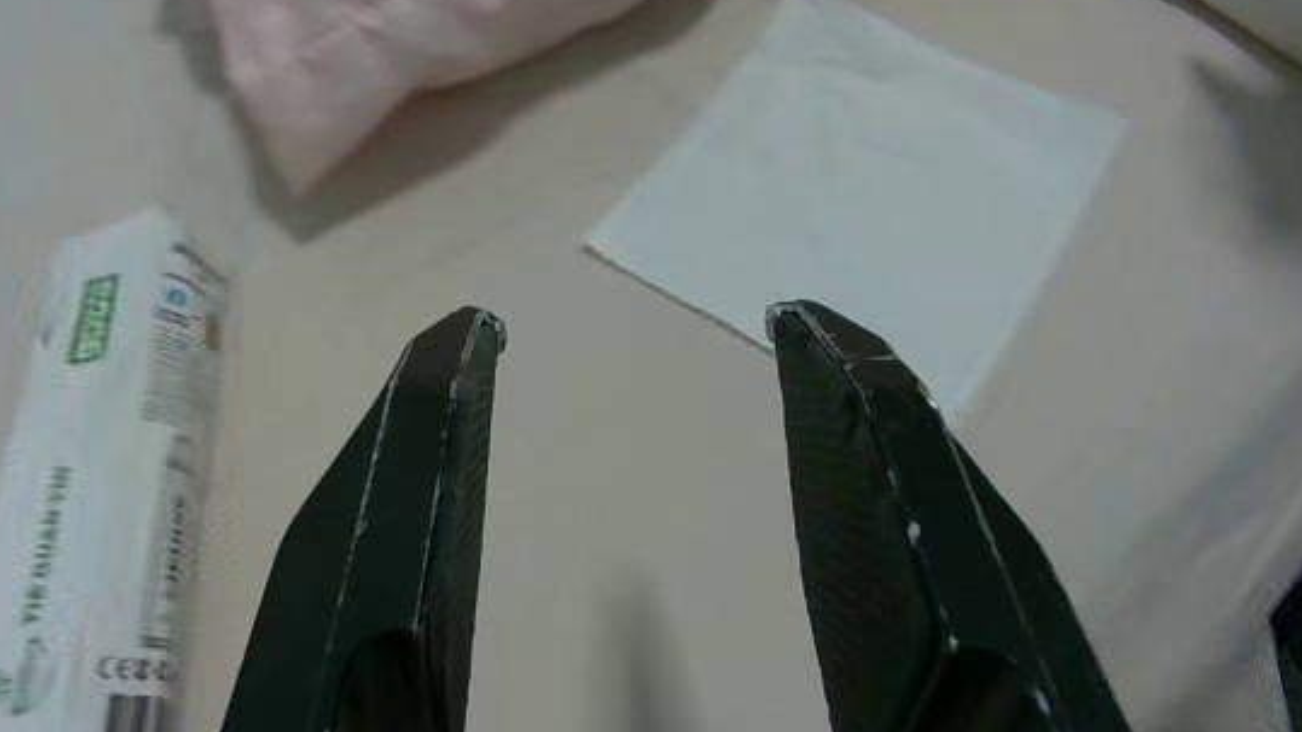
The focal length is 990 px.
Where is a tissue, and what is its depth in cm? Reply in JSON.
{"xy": [868, 172], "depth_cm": 26.7}
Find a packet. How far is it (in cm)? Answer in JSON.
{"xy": [83, 501], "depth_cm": 21.1}
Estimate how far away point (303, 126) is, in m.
0.244
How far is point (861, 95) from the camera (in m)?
0.282
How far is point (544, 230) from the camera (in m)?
0.268
